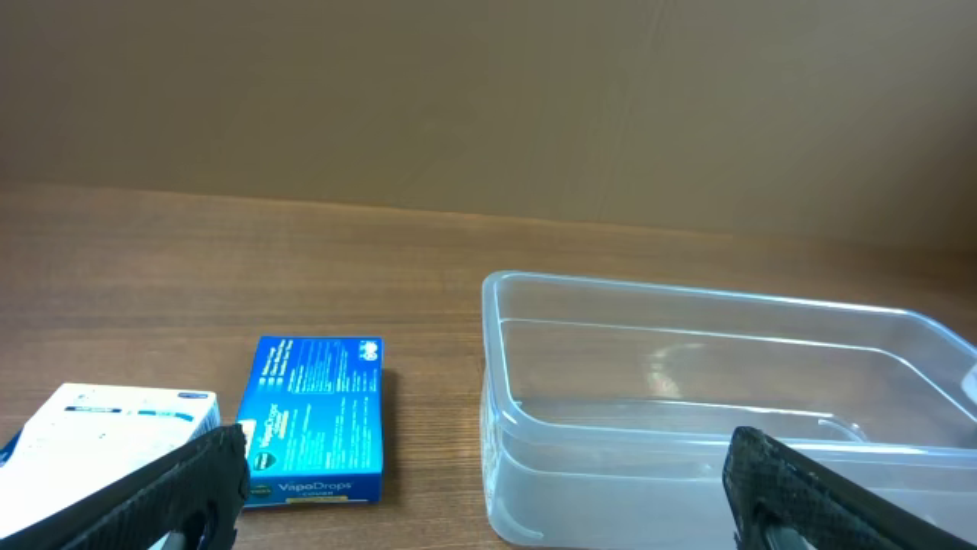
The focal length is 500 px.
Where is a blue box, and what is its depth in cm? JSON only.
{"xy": [310, 402], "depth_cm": 28.3}
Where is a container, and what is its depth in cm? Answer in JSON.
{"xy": [635, 367], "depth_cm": 35.6}
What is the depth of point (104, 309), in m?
0.371
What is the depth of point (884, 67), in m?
0.600
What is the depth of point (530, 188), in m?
0.618
